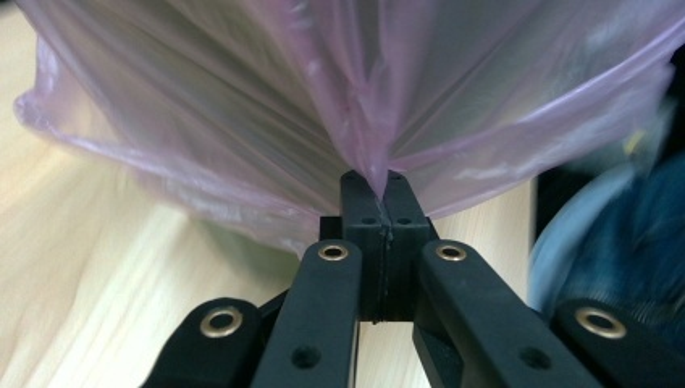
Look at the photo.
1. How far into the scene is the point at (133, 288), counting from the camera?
I'd estimate 0.201 m.
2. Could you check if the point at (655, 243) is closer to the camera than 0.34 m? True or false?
true
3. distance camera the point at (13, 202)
0.237 m or so.
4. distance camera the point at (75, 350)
It's 0.179 m away.
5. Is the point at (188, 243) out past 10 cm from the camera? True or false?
true
